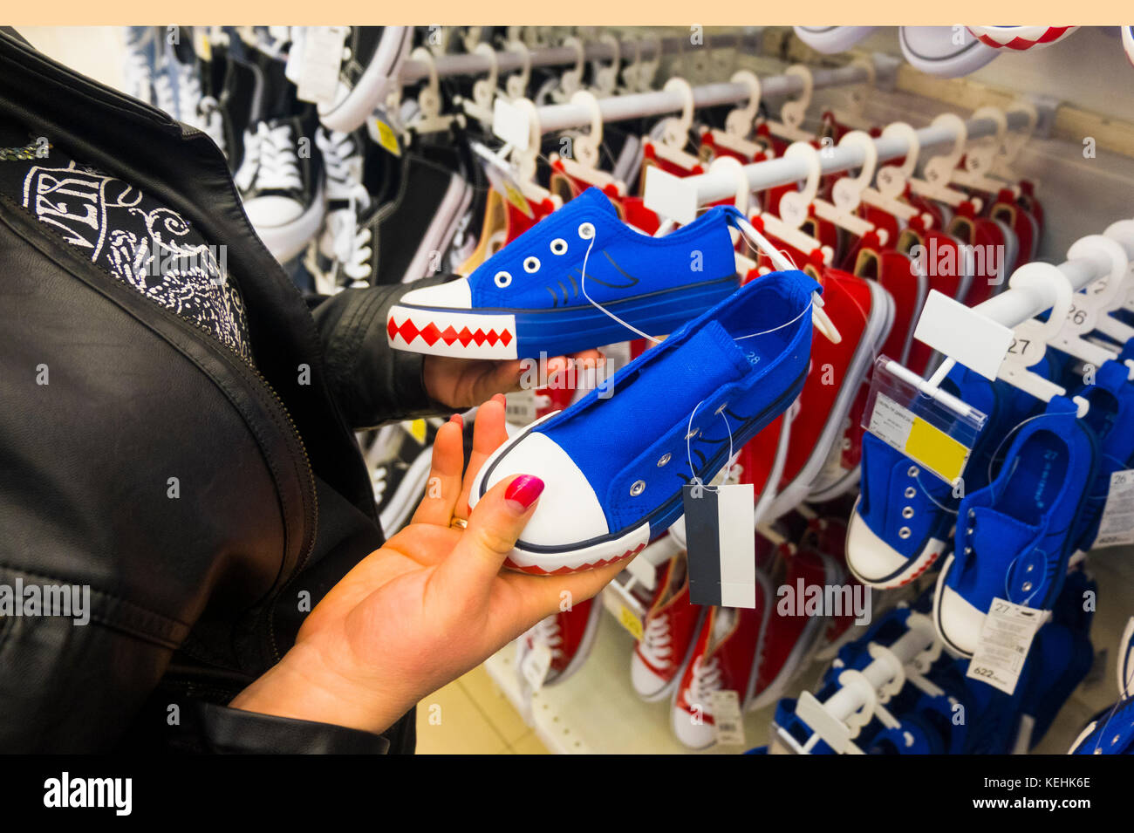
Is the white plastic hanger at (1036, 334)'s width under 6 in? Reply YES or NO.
YES
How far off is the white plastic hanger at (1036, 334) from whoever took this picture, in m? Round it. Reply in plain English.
The distance between the lens and the white plastic hanger at (1036, 334) is 0.48 m.
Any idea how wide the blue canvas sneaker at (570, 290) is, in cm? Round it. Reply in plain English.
Side to side, the width of the blue canvas sneaker at (570, 290) is about 8 cm.
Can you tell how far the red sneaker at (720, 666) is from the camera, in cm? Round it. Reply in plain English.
The red sneaker at (720, 666) appears at a camera distance of 75 cm.
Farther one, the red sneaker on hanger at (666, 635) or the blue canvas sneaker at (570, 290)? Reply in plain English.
Between the blue canvas sneaker at (570, 290) and the red sneaker on hanger at (666, 635), the one that lies farther from the camera is the red sneaker on hanger.
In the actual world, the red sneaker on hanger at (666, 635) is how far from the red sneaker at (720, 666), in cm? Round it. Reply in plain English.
Between the red sneaker on hanger at (666, 635) and the red sneaker at (720, 666), the distance is 5 cm.
